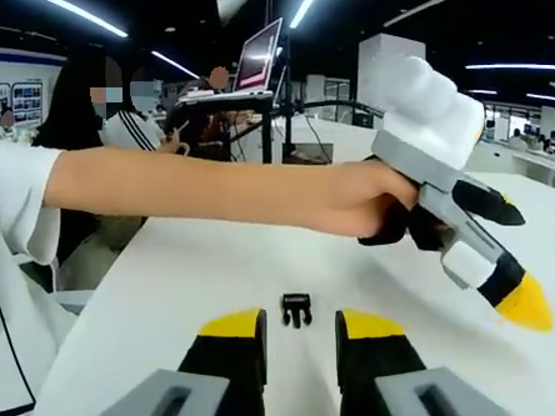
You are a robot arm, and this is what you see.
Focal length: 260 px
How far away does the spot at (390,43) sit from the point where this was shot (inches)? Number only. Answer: 155.0
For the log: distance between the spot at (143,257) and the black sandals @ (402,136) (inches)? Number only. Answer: no black sandals visible
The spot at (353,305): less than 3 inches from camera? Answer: nope
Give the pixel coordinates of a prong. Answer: (296,309)
